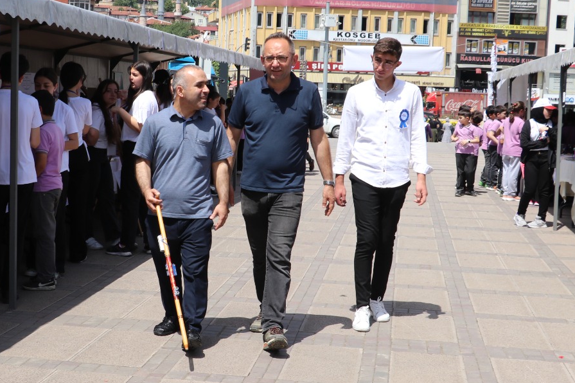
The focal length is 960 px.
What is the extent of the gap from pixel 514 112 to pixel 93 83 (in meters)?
7.64

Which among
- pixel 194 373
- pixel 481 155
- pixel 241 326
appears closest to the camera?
pixel 194 373

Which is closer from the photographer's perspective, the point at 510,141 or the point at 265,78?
the point at 265,78

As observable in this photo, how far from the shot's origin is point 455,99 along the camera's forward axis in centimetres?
6104

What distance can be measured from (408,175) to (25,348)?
2921 mm

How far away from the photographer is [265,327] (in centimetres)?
625

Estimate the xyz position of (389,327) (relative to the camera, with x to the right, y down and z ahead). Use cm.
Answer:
(76, 101, 720)

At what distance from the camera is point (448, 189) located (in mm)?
20307

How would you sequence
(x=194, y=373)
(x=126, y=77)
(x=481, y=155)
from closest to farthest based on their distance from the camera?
1. (x=194, y=373)
2. (x=126, y=77)
3. (x=481, y=155)

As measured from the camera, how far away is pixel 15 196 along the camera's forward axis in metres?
7.10

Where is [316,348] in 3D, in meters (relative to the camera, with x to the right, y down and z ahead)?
(0.19, 1.06, 6.47)

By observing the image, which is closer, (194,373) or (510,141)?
(194,373)

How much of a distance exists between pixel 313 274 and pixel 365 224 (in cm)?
255

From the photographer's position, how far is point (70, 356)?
5.99 m

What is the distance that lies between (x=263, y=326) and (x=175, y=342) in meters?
0.63

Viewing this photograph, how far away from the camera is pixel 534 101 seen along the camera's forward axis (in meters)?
19.1

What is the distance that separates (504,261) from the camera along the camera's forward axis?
1072 cm

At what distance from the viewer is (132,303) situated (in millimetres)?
7600

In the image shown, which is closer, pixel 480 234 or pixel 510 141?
pixel 480 234

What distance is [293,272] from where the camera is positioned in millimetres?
9418

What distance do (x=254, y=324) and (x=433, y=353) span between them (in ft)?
4.20

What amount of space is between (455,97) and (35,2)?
5561cm

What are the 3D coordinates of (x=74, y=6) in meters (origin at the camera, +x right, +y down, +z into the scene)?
(-1.68, -1.46, 7.49)
